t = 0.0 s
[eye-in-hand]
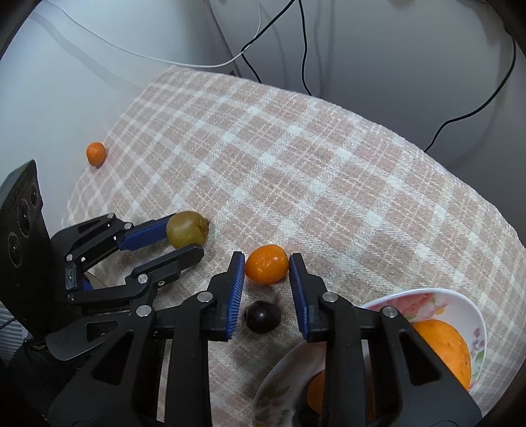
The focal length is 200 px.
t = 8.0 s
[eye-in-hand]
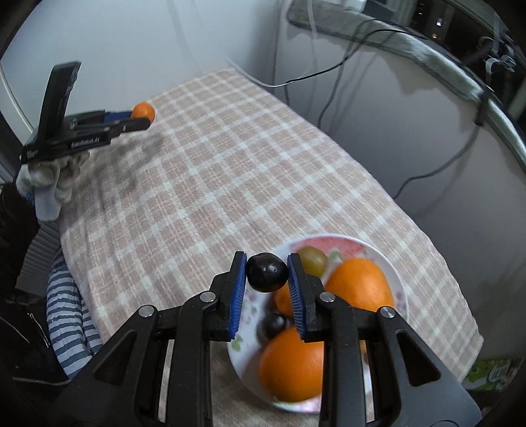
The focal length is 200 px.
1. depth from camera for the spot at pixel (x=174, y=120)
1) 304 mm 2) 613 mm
1) 304 mm
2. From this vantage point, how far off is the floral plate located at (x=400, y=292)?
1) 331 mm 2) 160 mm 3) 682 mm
2) 160 mm
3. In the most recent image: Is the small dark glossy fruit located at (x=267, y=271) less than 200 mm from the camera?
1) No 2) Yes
2) Yes
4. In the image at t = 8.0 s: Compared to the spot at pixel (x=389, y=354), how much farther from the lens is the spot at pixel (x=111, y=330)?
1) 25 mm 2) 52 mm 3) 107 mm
3) 107 mm
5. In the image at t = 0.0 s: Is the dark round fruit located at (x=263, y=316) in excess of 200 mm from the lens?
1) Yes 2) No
2) No
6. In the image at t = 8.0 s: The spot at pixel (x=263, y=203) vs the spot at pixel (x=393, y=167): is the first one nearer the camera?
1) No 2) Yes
2) Yes
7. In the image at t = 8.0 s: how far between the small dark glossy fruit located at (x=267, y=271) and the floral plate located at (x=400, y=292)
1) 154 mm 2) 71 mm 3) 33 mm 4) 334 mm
1) 154 mm
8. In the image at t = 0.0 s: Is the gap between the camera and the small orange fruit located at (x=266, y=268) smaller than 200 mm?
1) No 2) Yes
2) Yes
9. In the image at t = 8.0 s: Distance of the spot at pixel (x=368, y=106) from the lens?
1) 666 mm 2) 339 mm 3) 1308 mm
2) 339 mm
